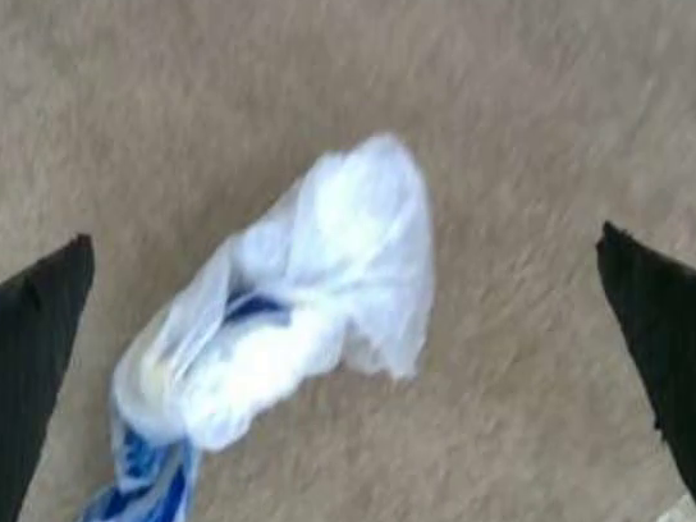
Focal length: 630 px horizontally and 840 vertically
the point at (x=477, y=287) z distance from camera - 32 cm.
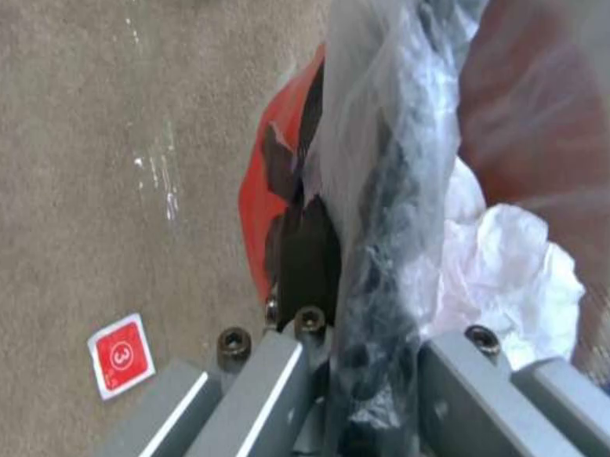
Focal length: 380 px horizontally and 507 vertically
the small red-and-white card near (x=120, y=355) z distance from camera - 37 cm.
